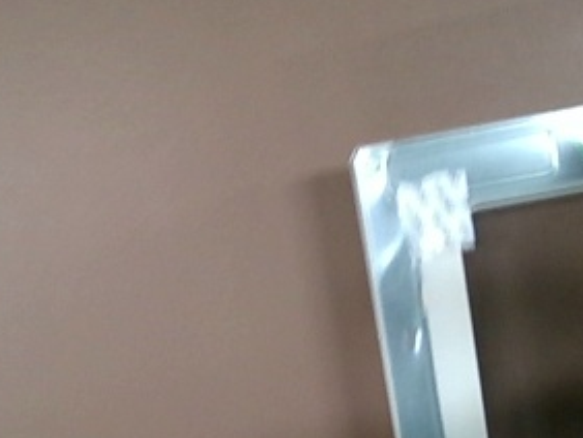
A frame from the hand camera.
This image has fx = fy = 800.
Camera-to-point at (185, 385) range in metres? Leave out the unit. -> 0.386
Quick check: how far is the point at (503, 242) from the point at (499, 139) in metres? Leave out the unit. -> 0.049
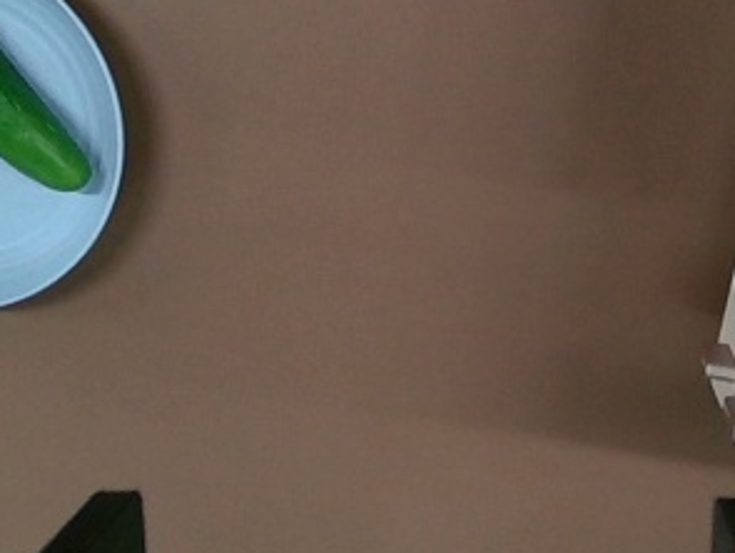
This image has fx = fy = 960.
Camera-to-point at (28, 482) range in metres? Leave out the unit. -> 0.686
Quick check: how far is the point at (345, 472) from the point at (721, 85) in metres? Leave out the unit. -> 0.344
